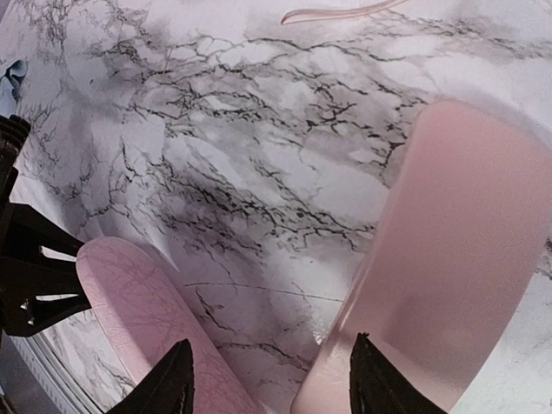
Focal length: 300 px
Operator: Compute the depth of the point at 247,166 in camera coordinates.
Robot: About 0.155 meters
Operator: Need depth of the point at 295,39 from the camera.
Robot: About 0.143 meters
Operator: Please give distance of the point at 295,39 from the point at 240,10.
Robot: About 0.044 meters
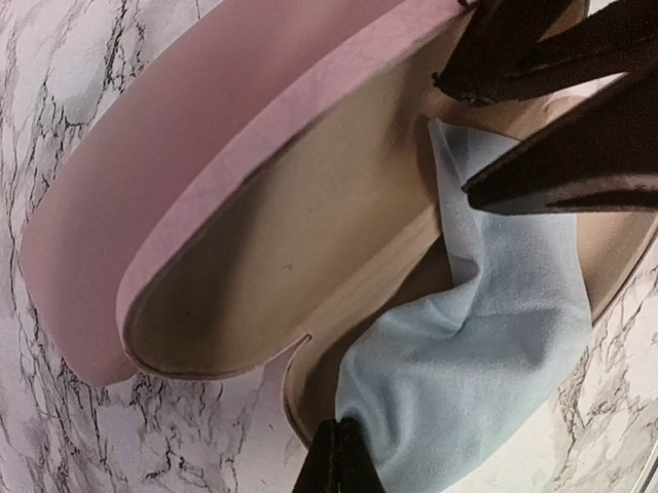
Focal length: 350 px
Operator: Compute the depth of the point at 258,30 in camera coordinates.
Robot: About 0.084 meters
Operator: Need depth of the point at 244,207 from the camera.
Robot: About 0.069 meters
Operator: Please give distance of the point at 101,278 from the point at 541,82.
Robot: About 0.126 meters
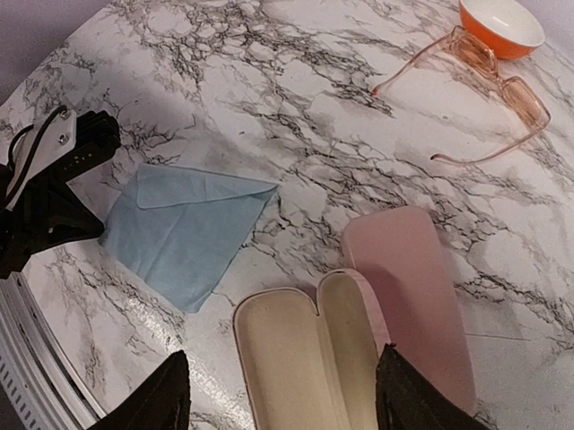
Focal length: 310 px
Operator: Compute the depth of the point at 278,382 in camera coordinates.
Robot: About 0.202 meters
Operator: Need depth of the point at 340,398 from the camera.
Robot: About 0.195 meters
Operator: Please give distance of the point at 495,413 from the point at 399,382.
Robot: About 0.211 meters
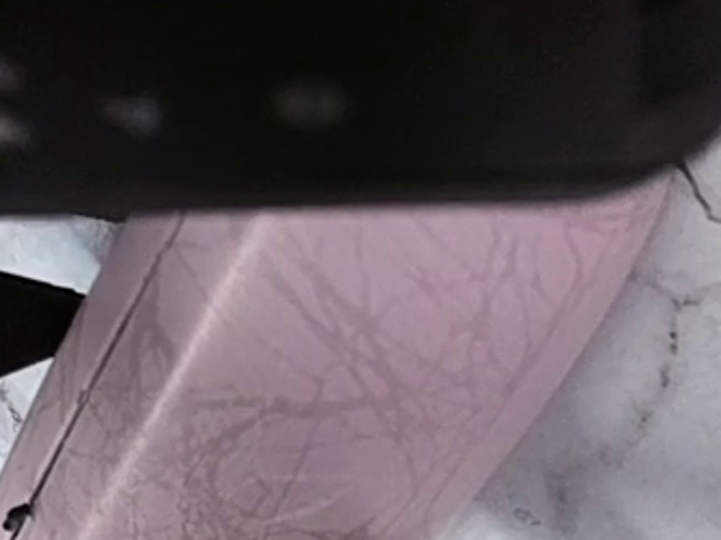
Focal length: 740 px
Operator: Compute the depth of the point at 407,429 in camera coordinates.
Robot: About 0.082 meters
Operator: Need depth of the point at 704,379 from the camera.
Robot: About 0.116 meters
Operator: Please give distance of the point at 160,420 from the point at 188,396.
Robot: About 0.004 meters
